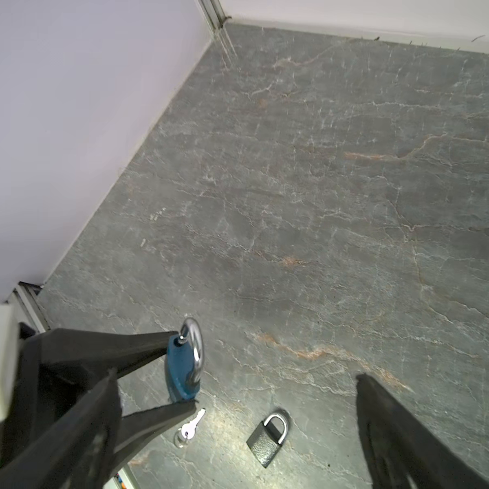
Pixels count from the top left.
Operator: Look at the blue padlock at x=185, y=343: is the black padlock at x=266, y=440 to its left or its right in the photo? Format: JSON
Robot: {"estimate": "right"}
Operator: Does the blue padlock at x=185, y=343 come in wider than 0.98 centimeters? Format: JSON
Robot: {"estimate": true}
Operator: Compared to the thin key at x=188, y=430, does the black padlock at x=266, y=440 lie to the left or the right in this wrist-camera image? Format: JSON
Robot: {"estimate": "right"}
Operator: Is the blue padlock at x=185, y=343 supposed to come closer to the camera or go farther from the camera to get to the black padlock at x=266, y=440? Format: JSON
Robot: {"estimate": "farther"}
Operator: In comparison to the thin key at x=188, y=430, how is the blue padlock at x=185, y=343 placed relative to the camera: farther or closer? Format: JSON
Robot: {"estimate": "closer"}
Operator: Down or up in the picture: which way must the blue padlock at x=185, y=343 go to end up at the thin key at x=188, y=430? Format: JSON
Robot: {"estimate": "down"}
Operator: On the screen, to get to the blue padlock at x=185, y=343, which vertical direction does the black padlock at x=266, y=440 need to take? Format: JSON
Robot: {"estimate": "up"}
